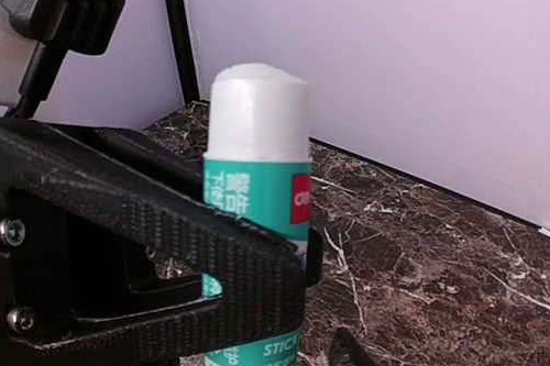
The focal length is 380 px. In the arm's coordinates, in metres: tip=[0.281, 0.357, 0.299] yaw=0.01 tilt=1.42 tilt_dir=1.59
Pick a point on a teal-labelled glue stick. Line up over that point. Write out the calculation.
Teal-labelled glue stick: at (256, 158)
Going straight down, the gripper lands at: (254, 346)
Gap right in the image ≈ 0.004 m
Gap up in the image ≈ 0.011 m
Image right, in the arm's axes = (cos(yaw), sin(yaw)) = (cos(0.01), sin(0.01)) = (1.000, 0.010)
Image up, in the arm's axes = (-sin(yaw), cos(yaw)) = (-0.010, 1.000)
Move = gap right × image right + gap up × image up = 0.004 × (1.000, 0.010) + 0.011 × (-0.010, 1.000) = (0.004, 0.011) m
New position = tip + move = (0.281, 0.357) + (0.004, 0.011) = (0.285, 0.368) m
Length of the move = √(0.004² + 0.011²) = 0.012 m
Lined up before the move (within 0.02 m)? 0.012 < 0.02, so yes
